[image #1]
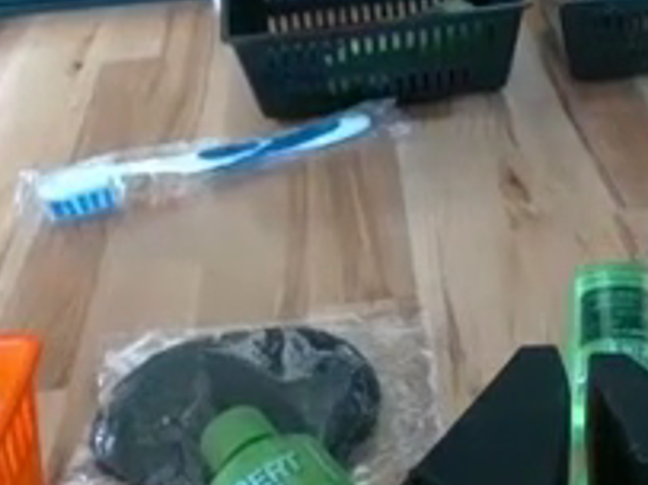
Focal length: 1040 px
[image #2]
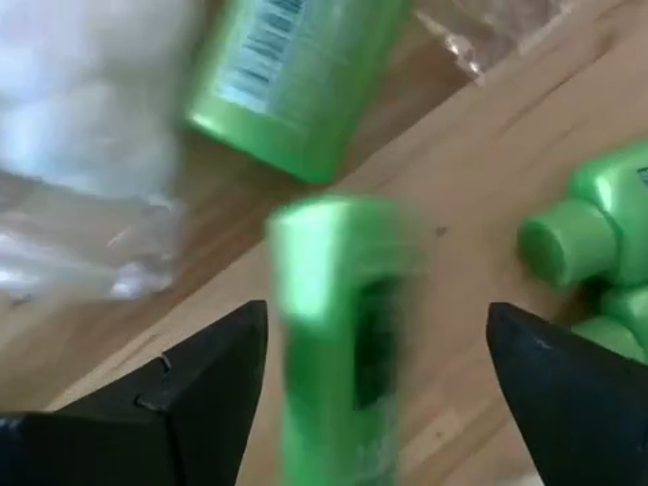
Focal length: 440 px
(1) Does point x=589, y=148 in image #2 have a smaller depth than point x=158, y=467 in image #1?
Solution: yes
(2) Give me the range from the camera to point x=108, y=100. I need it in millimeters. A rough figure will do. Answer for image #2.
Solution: about 94 millimeters
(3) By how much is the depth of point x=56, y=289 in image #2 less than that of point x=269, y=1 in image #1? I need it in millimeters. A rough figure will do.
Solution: 498 millimeters
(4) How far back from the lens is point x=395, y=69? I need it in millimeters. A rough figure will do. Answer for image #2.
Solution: about 122 millimeters
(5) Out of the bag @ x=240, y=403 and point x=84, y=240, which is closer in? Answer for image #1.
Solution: the bag @ x=240, y=403
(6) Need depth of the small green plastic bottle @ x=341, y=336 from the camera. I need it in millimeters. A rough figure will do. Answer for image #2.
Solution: about 97 millimeters
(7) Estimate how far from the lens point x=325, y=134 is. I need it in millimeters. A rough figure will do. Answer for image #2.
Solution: about 103 millimeters
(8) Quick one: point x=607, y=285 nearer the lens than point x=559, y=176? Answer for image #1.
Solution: yes
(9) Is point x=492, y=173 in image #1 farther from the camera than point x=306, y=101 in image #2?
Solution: yes
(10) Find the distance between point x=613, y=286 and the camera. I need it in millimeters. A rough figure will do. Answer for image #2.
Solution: about 130 millimeters
